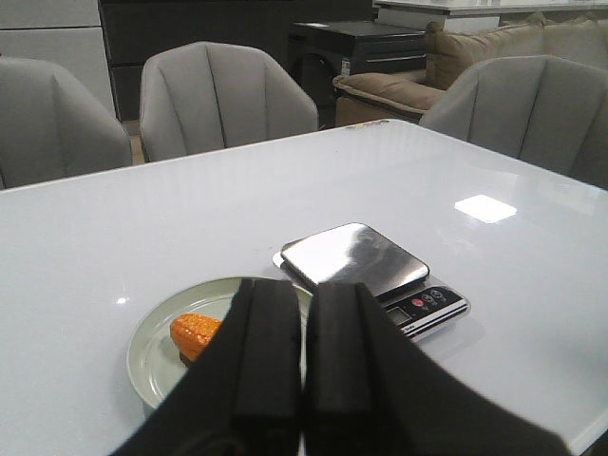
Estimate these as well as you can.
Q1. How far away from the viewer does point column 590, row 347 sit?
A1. 48.5 cm

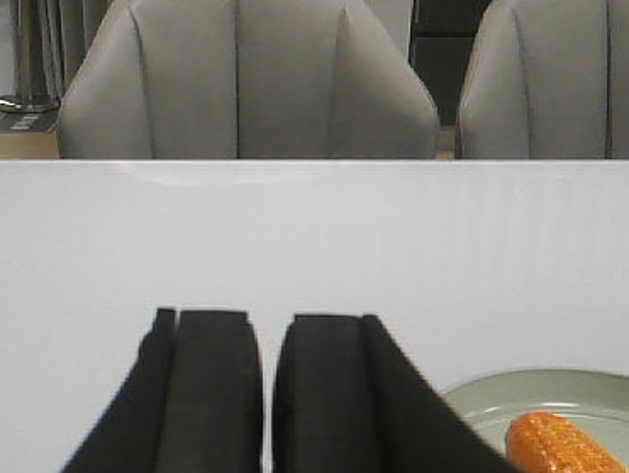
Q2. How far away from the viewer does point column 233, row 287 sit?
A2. 60.1 cm

